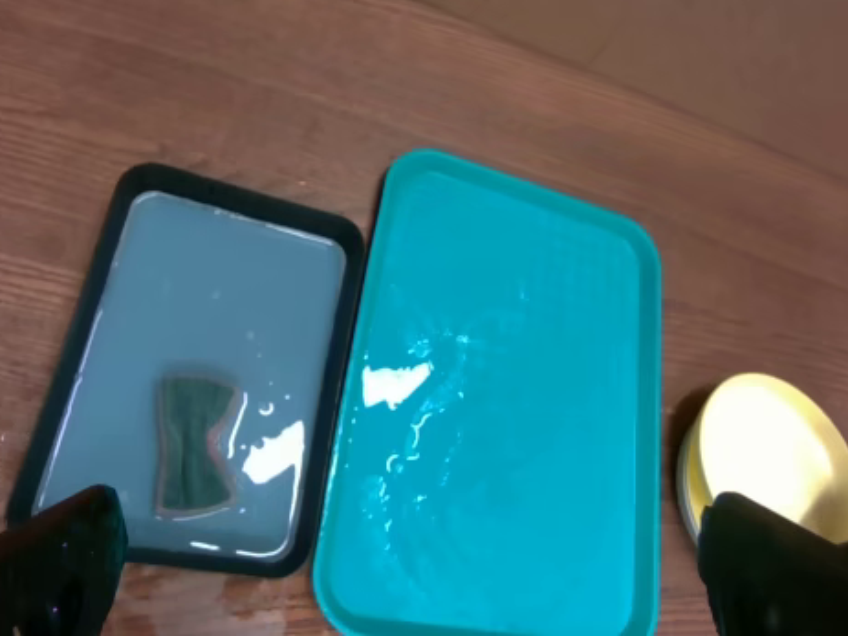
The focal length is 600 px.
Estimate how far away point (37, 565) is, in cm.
7.3
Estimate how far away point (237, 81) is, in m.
0.519
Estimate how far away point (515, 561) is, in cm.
48.6
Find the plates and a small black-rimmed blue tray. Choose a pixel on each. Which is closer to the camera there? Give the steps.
Plates: pixel (770, 455), depth ≈ 60.0 cm
Small black-rimmed blue tray: pixel (140, 307), depth ≈ 43.4 cm
Compare the depths: 43.4 < 60.0
Answer: small black-rimmed blue tray
